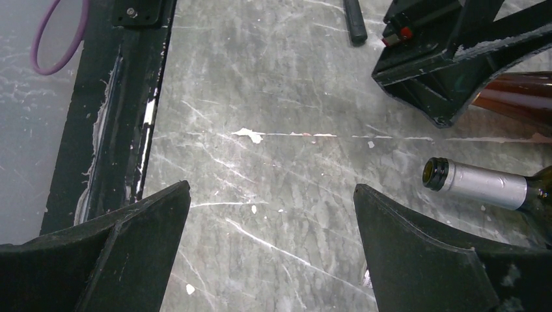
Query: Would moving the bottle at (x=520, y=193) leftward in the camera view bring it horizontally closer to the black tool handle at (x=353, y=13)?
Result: yes
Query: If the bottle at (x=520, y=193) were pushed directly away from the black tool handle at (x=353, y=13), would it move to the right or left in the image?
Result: right
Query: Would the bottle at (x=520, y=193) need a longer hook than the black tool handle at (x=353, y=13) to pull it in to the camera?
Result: no
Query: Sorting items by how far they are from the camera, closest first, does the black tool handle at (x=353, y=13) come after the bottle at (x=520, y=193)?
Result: yes
